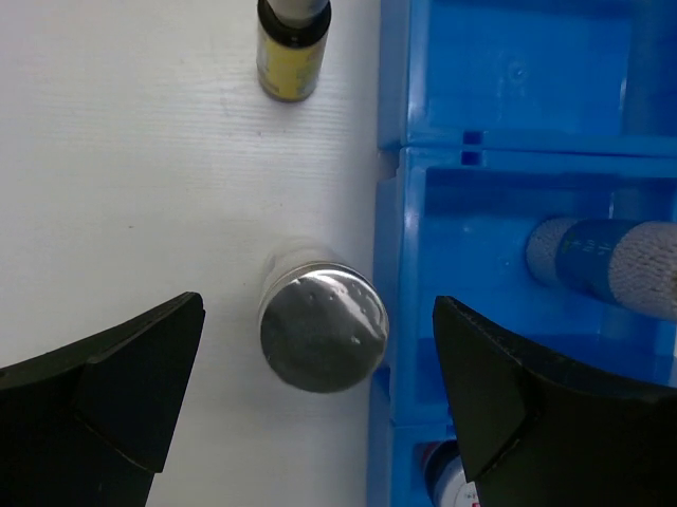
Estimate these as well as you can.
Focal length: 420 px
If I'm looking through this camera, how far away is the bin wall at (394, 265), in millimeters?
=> 238 millimetres
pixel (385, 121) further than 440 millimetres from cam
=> no
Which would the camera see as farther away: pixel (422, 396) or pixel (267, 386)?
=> pixel (267, 386)
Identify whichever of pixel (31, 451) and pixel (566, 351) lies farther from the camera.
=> pixel (566, 351)
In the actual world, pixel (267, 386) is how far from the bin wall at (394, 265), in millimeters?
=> 163 millimetres
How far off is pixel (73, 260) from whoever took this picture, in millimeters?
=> 303 millimetres
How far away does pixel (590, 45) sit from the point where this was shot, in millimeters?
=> 333 millimetres
